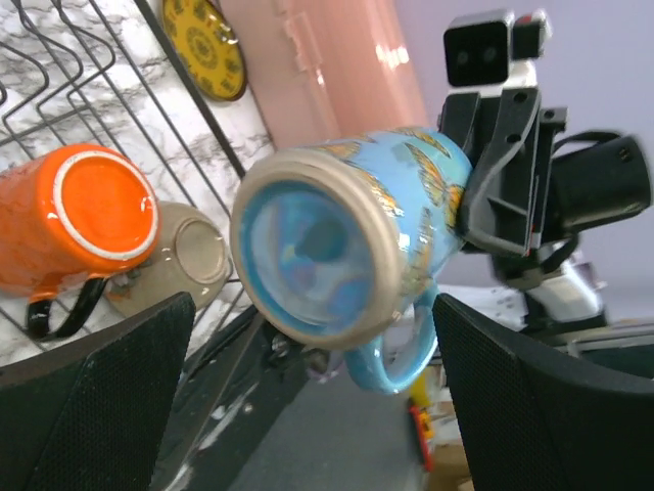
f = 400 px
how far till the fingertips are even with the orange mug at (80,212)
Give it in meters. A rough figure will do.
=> 0.08 m
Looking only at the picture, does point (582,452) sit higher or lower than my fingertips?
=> Lower
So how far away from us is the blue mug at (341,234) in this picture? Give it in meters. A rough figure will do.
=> 0.14 m
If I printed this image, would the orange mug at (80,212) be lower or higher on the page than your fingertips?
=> Higher
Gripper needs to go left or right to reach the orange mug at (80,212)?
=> Left
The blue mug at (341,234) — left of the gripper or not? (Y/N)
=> N
